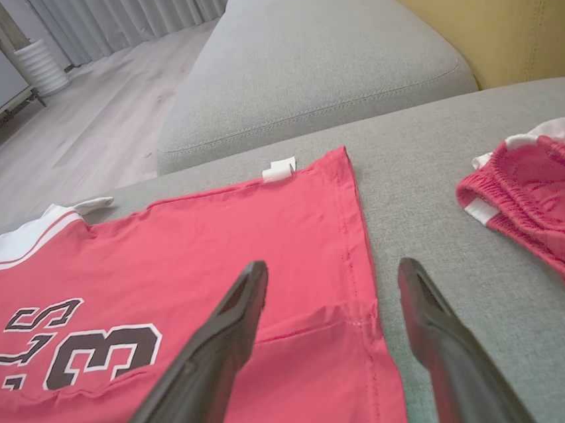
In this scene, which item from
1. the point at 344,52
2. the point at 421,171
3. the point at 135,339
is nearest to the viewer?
the point at 135,339

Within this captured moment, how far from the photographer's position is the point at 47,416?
19.4 cm

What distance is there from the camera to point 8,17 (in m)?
2.81

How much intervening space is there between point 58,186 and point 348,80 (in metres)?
1.47

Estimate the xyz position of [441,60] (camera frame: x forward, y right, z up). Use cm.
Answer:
(49.6, 24.6, 23.5)

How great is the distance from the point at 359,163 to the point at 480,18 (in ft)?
1.26

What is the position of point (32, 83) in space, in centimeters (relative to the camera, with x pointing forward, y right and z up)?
(275.1, -187.2, 96.4)

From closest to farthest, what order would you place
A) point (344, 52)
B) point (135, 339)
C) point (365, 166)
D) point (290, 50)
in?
point (135, 339)
point (365, 166)
point (344, 52)
point (290, 50)

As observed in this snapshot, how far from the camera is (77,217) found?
1.107 feet

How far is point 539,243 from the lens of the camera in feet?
0.53

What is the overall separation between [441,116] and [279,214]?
20.3cm

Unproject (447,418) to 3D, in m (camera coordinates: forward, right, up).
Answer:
(0.060, 0.034, -0.043)

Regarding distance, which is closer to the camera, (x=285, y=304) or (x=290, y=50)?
(x=285, y=304)

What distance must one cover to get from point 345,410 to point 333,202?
150 mm

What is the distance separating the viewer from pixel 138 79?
2474mm

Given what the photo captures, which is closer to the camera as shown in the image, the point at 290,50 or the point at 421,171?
the point at 421,171

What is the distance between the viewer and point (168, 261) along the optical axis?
26.4 cm

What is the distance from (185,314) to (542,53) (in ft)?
1.72

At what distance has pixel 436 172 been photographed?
0.826ft

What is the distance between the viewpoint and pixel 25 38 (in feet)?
9.56

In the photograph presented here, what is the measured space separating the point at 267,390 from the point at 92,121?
7.403 feet

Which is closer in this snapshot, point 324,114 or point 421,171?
point 421,171

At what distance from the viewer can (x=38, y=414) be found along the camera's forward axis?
196 millimetres
